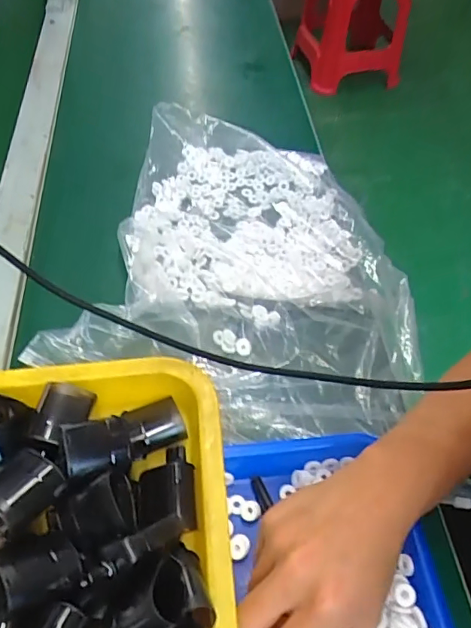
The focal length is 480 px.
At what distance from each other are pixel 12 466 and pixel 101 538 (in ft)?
0.237

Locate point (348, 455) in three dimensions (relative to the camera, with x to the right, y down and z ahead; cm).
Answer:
(8.8, 11.0, 37.4)

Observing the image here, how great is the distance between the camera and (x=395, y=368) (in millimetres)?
445

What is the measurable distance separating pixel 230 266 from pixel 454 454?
0.870 feet

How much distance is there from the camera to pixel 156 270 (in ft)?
1.600

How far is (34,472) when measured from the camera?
0.977 feet

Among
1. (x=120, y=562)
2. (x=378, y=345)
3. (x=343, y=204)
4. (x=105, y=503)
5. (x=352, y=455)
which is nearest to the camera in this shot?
(x=120, y=562)

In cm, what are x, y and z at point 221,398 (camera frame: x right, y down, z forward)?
(-1.1, 7.0, 39.9)

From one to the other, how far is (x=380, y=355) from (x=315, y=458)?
128 millimetres

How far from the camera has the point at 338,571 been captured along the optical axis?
0.900 feet

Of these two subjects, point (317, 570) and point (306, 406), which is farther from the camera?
point (306, 406)

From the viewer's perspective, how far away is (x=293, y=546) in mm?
287

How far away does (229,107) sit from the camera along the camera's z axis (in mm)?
893

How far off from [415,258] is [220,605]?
76.79 inches

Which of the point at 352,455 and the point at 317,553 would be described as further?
the point at 352,455

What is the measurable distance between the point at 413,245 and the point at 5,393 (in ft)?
6.297

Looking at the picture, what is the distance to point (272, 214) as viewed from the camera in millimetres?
545

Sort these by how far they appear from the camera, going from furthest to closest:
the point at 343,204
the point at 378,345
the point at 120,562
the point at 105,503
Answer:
the point at 343,204 → the point at 378,345 → the point at 105,503 → the point at 120,562

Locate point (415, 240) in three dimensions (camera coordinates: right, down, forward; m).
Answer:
(0.752, -0.306, 2.013)

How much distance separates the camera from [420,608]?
1.019 feet

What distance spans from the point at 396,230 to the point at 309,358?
169.1 centimetres

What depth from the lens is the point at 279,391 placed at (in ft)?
1.330

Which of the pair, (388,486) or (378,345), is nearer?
(388,486)
